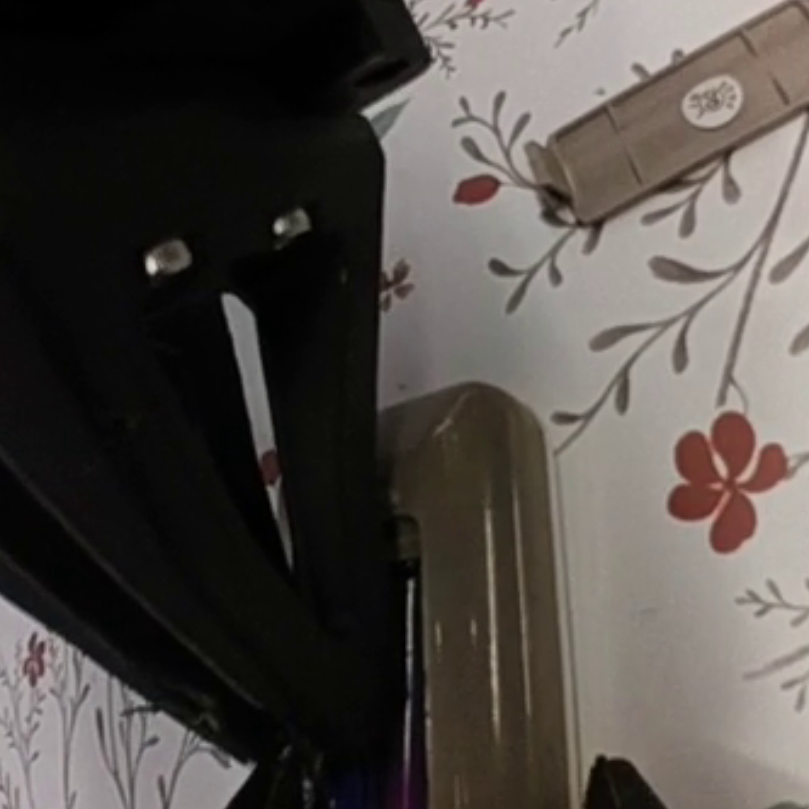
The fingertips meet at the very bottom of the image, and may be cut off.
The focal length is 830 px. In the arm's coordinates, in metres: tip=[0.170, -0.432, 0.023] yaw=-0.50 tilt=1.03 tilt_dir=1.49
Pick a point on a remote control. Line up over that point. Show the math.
Remote control: at (489, 632)
Going straight down, the gripper lands at: (448, 795)
Error right in the image ~ 0.004 m
Error up in the image ~ 0.022 m
Image right, in the arm's axes = (cos(yaw), sin(yaw)) = (cos(-0.50), sin(-0.50)) = (0.878, -0.479)
Image up, in the arm's axes = (-sin(yaw), cos(yaw)) = (0.479, 0.878)
Move = error right * image right + error up * image up = 0.004 * (0.878, -0.479) + 0.022 * (0.479, 0.878) = (0.014, 0.017) m
Goal = tip + move = (0.170, -0.432) + (0.014, 0.017) = (0.184, -0.415) m
Distance to move = sqrt(0.014**2 + 0.017**2) = 0.022 m
Lined up to begin with (within 0.02 m)? 0.022 >= 0.02, so no
